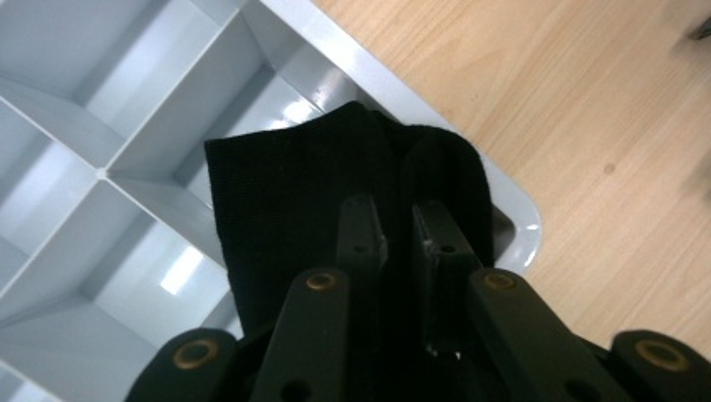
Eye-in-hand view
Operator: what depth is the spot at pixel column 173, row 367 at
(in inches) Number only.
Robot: 2.1
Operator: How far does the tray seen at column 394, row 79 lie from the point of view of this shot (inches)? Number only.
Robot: 4.1
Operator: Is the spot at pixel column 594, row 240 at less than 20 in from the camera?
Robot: yes
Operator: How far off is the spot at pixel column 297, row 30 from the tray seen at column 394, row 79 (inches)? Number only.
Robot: 1.2
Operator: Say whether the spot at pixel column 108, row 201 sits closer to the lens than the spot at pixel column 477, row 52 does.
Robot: yes
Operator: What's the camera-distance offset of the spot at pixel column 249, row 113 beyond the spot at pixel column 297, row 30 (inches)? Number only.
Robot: 3.0
